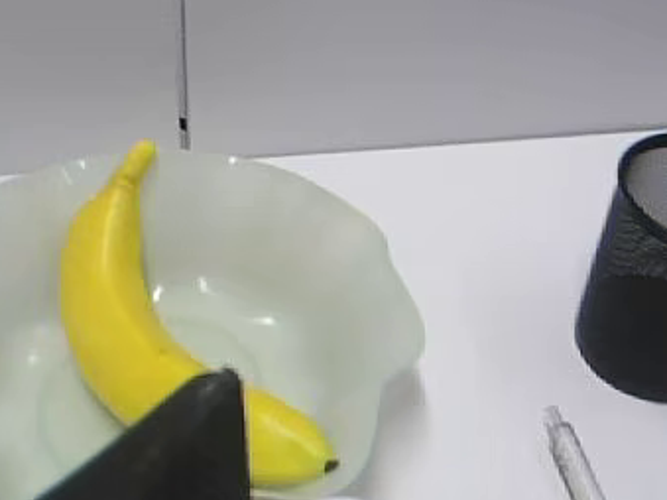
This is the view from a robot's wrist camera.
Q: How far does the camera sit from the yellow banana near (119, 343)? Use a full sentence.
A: Seen from the camera, the yellow banana near (119, 343) lies at a depth of 38.9 centimetres.
